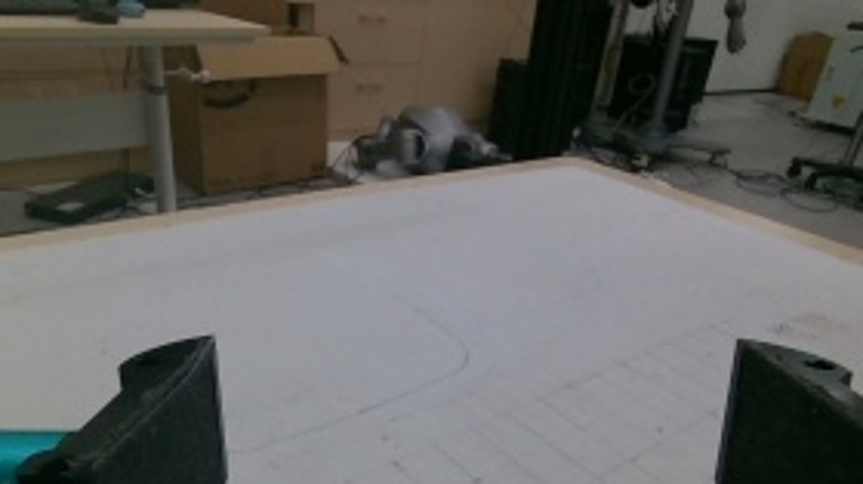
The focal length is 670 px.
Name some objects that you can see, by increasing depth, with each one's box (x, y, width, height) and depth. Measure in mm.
brown cardboard box: [166, 34, 173, 160], 2352 mm
black computer tower: [487, 59, 40, 95], 3145 mm
black computer tower: [607, 37, 111, 96], 3629 mm
brown cardboard box: [777, 34, 55, 68], 4792 mm

